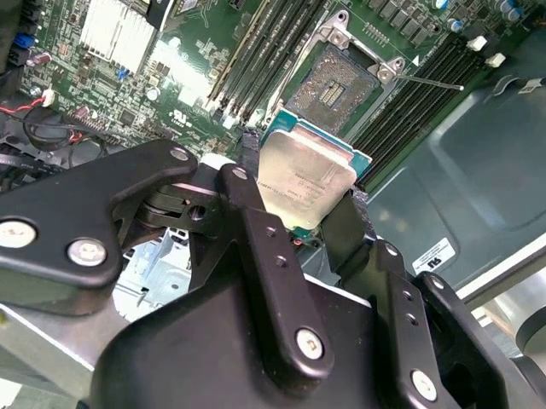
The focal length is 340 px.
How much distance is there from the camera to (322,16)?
0.239m

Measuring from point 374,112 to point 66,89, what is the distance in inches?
10.04

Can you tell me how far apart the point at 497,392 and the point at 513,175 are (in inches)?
6.54

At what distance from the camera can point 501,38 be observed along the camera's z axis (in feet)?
0.801

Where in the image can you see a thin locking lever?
[431, 83]

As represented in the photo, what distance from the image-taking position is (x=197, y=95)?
0.907ft

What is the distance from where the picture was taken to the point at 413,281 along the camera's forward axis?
0.376 ft

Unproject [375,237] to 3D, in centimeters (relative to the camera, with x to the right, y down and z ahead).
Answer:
(4.0, 1.3, 13.1)

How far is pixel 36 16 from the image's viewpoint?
24.3 centimetres

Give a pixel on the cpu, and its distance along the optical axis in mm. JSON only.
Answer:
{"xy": [300, 175], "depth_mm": 144}

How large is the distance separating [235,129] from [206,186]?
196mm

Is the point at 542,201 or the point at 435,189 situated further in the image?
the point at 435,189

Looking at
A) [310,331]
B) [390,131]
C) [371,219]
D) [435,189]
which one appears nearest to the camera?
[310,331]

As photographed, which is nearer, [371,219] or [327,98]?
[327,98]

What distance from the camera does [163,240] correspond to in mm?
338

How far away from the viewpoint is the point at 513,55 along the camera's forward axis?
247mm

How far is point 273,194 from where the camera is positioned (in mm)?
151

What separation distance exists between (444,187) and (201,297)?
229 mm

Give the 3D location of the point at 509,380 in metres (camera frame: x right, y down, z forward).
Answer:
(0.058, 0.044, 0.082)
